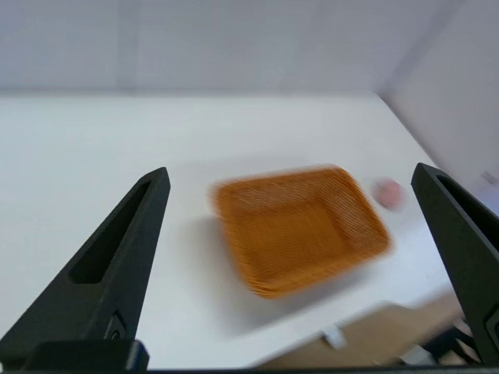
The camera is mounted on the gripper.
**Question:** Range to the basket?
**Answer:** Around 61.4 centimetres.

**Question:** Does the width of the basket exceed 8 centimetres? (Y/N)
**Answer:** Y.

